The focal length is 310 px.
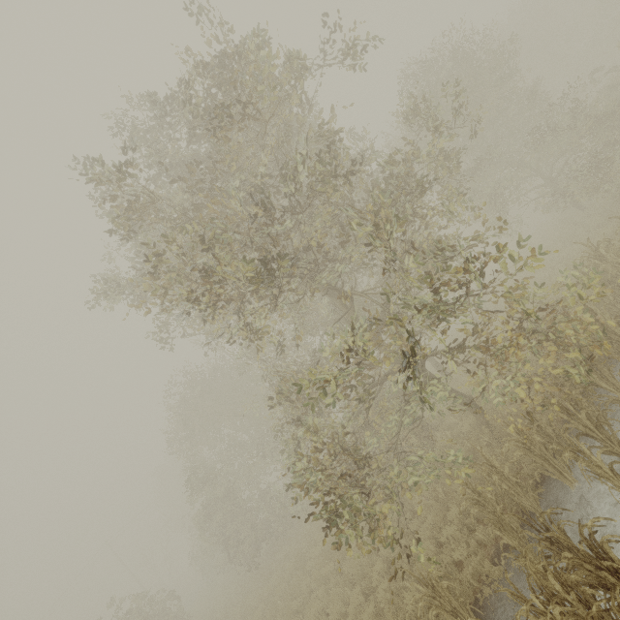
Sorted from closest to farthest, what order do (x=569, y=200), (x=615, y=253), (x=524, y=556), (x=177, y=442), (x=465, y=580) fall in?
1. (x=524, y=556)
2. (x=465, y=580)
3. (x=615, y=253)
4. (x=569, y=200)
5. (x=177, y=442)

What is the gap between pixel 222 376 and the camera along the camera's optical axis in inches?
827

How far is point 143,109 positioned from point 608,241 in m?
14.4

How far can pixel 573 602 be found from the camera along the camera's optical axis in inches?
156

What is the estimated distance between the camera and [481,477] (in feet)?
26.8

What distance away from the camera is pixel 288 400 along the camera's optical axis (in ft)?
27.7

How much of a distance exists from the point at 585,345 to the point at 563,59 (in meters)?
29.6

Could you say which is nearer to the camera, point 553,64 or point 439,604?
point 439,604

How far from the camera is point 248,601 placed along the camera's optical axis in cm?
1595

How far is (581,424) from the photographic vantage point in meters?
5.95

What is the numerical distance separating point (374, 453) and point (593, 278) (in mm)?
9276

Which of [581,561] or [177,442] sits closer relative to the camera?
[581,561]

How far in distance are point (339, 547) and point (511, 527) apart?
327cm

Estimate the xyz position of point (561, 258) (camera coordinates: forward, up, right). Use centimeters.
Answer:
(1497, 250, 1214)

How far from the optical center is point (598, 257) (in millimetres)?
8852

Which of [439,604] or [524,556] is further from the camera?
[439,604]

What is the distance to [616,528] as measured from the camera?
5.25m

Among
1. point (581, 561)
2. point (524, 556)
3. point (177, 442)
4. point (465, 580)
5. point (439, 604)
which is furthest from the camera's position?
point (177, 442)

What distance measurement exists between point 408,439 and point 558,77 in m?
31.9

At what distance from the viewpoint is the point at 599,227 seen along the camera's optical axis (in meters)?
14.1
